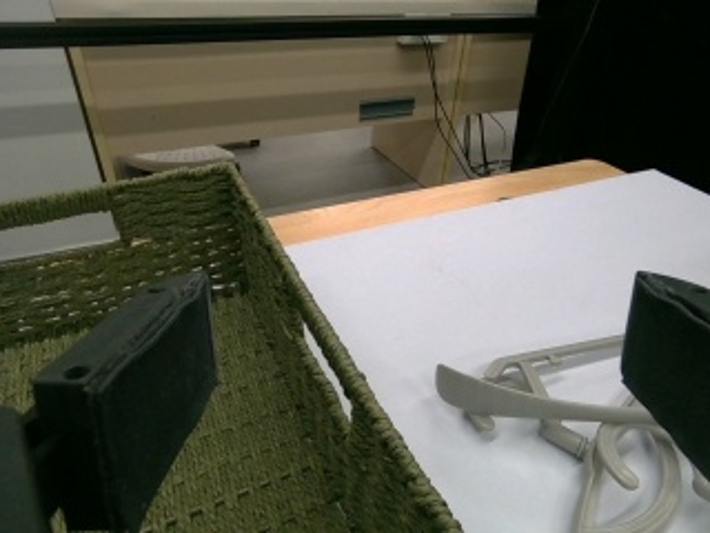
### Is the point at x=61, y=163 in excess of 2 m from the lens?
No.

### What's the range from the camera to the point at x=691, y=487? Use m.
Roughly 0.287 m.

### Answer this for the image: the point at x=531, y=491 closer to the camera than the point at x=458, y=411?
Yes.

